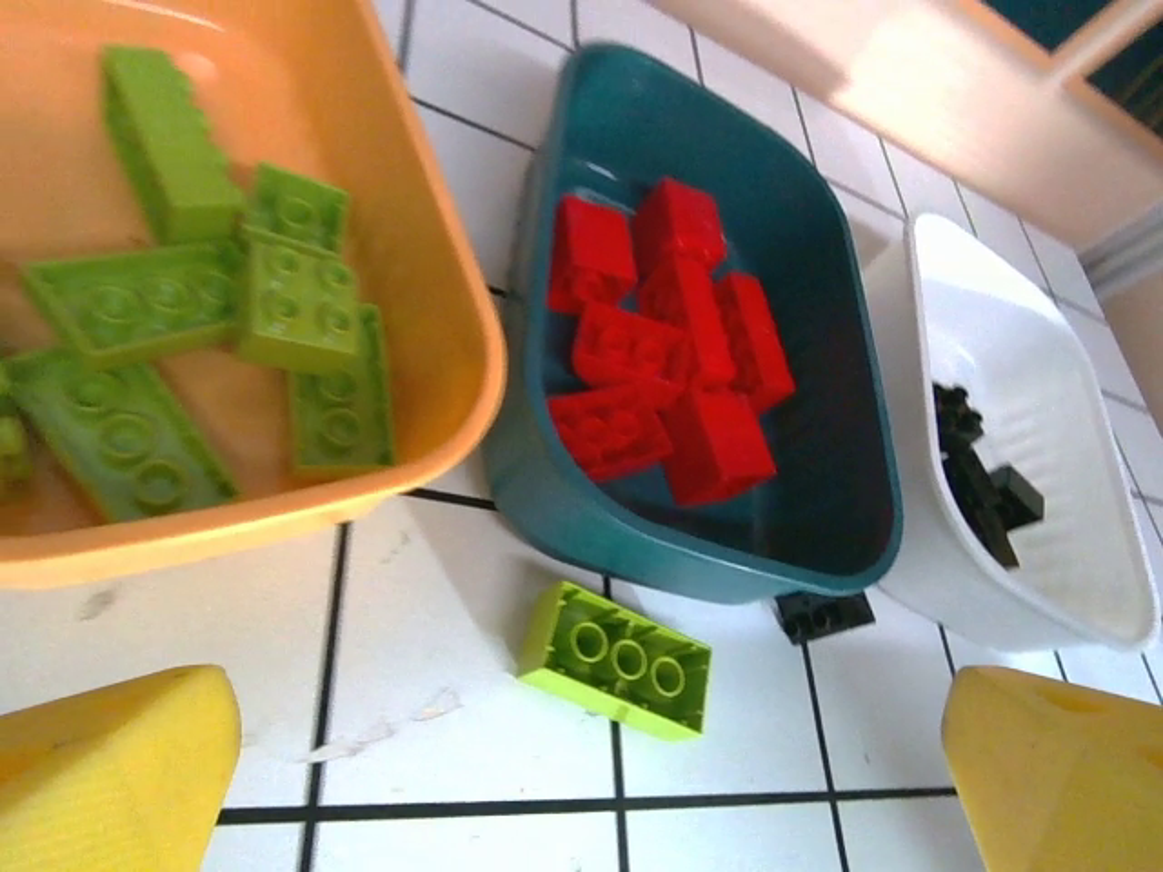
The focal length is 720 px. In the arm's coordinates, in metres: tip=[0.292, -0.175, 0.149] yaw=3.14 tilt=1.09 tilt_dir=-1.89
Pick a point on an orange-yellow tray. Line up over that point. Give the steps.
Orange-yellow tray: at (300, 89)
Where the gripper would land: (322, 787)
Error right in the picture: about -0.059 m
Error up in the picture: about 0.247 m
Picture right, in the arm's axes = (cos(yaw), sin(yaw)) = (cos(3.14), sin(3.14)) = (-1.000, 0.002)
Picture up, in the arm's axes = (-sin(yaw), cos(yaw)) = (-0.002, -1.000)
Move = error right * picture right + error up * picture up = -0.059 * (-1.000, 0.002) + 0.247 * (-0.002, -1.000) = (0.059, -0.247) m
Goal = tip + move = (0.292, -0.175) + (0.059, -0.247) = (0.351, -0.422) m
Distance to move = sqrt(0.059^2 + (-0.247)^2) = 0.254 m
Lined up before moving (within 0.02 m)? 0.254 >= 0.02, so no
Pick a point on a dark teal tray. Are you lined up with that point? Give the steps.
Dark teal tray: at (818, 531)
Where the gripper would land: (322, 787)
Error right in the picture: about 0.176 m
Error up in the picture: about 0.102 m
Picture right, in the arm's axes = (cos(yaw), sin(yaw)) = (cos(3.14), sin(3.14)) = (-1.000, 0.002)
Picture up, in the arm's axes = (-sin(yaw), cos(yaw)) = (-0.002, -1.000)
Move = error right * picture right + error up * picture up = 0.176 * (-1.000, 0.002) + 0.102 * (-0.002, -1.000) = (-0.176, -0.102) m
Goal = tip + move = (0.292, -0.175) + (-0.176, -0.102) = (0.116, -0.277) m
Distance to move = sqrt((-0.176)^2 + (-0.102)^2) = 0.203 m
Lined up (within 0.02 m)? 0.203 >= 0.02, so no
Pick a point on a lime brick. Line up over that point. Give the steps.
Lime brick: at (340, 409)
Where the gripper would land: (322, 787)
Error right in the picture: about -0.018 m, ignoring height (the point only appears right of the landing spot because of the viewpoint)
Error up in the picture: about 0.110 m
Picture right, in the arm's axes = (cos(yaw), sin(yaw)) = (cos(3.14), sin(3.14)) = (-1.000, 0.002)
Picture up, in the arm's axes = (-sin(yaw), cos(yaw)) = (-0.002, -1.000)
Move = error right * picture right + error up * picture up = -0.018 * (-1.000, 0.002) + 0.110 * (-0.002, -1.000) = (0.018, -0.110) m
Goal = tip + move = (0.292, -0.175) + (0.018, -0.110) = (0.310, -0.285) m
Distance to move = sqrt(0.018^2 + (-0.110)^2) = 0.111 m
Lined up before moving (within 0.02 m)? 0.111 >= 0.02, so no
